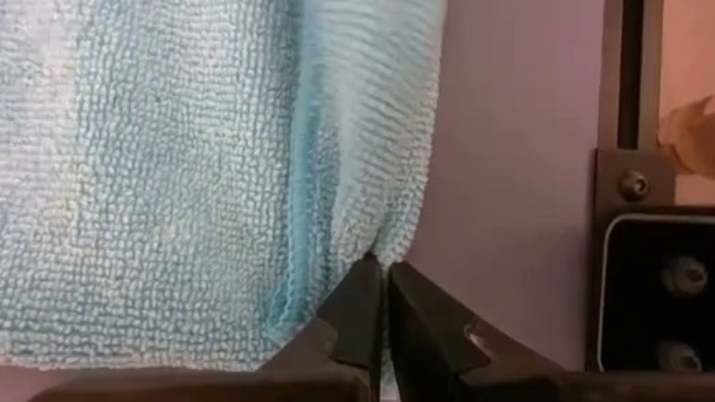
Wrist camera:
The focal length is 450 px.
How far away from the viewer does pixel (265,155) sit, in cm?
10.9 cm
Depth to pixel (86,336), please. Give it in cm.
9.9 cm
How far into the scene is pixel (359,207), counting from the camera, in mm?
104 mm
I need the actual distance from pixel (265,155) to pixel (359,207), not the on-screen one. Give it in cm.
2.7 cm
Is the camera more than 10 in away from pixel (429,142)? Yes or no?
no
